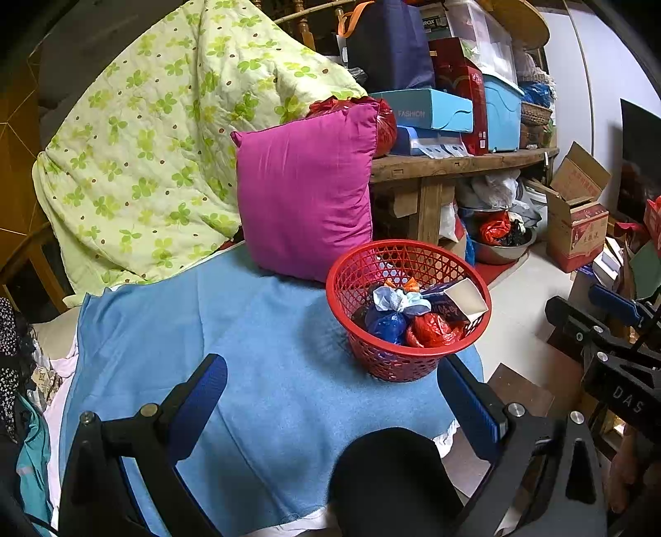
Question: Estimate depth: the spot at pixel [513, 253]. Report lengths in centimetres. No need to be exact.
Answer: 112 cm.

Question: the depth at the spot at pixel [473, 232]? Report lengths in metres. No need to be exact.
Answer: 1.15 m.

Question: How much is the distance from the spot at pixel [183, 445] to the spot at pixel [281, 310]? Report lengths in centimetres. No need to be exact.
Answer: 47 cm.

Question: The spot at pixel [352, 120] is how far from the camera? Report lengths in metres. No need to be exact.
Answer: 0.36 m.

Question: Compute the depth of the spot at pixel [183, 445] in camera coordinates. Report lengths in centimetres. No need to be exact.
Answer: 6 cm.

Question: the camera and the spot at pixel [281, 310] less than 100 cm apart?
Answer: Yes.

